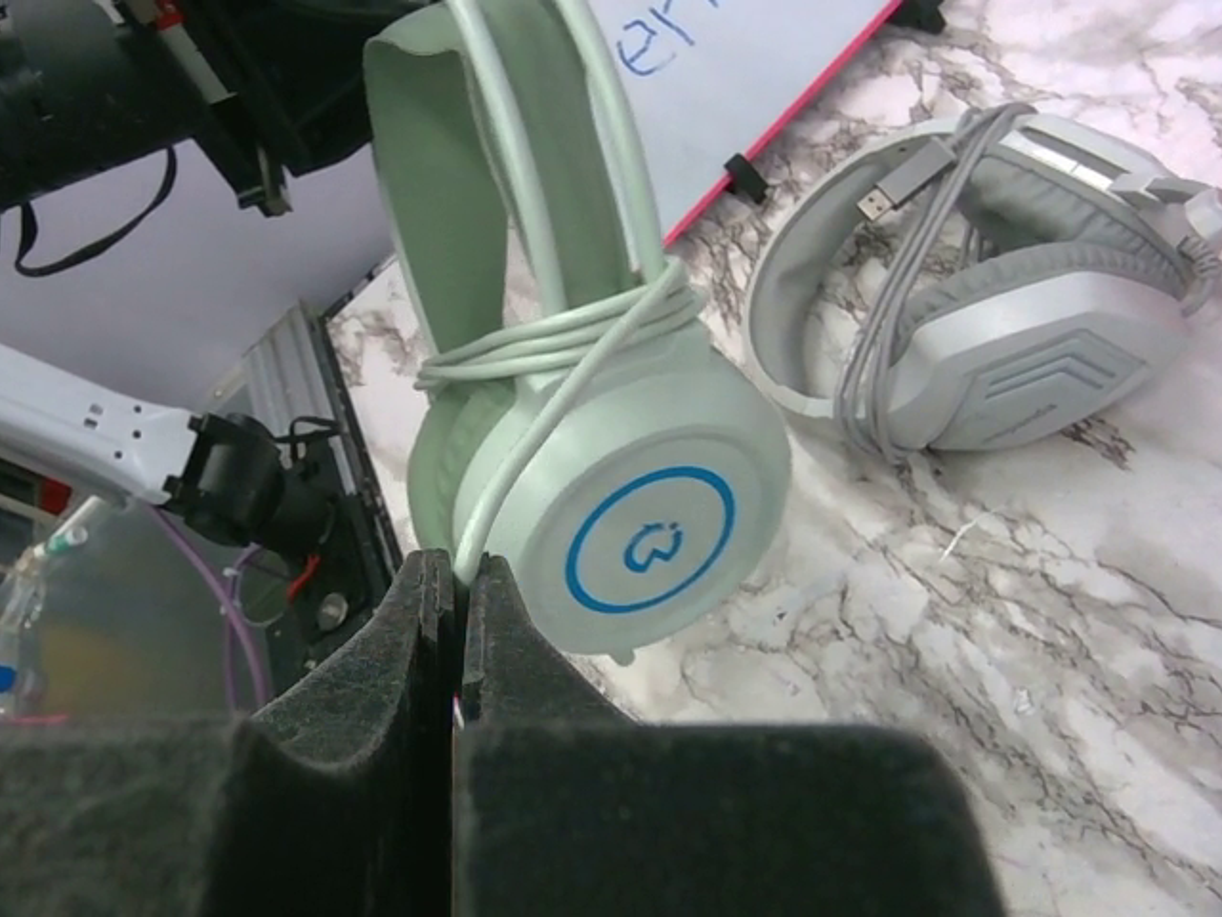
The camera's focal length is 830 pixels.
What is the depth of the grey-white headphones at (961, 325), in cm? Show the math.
Actual size ≈ 16.6 cm
Edges: (894, 461), (1065, 119)
Size in the image = √((1065 - 894)² + (461 - 119)²) = 382 px
Depth = focal length · actual size / size in the image = 830 · 16.6 / 382 = 36.1 cm
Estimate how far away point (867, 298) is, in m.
0.487
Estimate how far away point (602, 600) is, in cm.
23.4
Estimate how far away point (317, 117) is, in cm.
28.2
